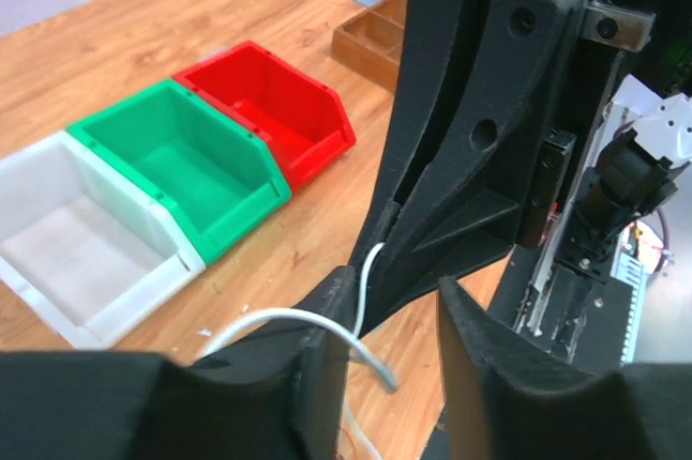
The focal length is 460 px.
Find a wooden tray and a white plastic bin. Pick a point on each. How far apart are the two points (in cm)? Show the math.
Wooden tray: pixel (379, 33), depth: about 74.9 cm
White plastic bin: pixel (48, 217), depth: about 45.6 cm
Difference across the image: about 44.0 cm
Depth difference = 74.9 - 45.6 = 29.3 cm
Total distance = sqrt(difference across the image^2 + depth difference^2) = sqrt(44.0^2 + 29.3^2) = 52.9 cm
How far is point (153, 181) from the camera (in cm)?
51.0
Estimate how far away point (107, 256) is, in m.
0.45
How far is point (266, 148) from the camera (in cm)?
47.8
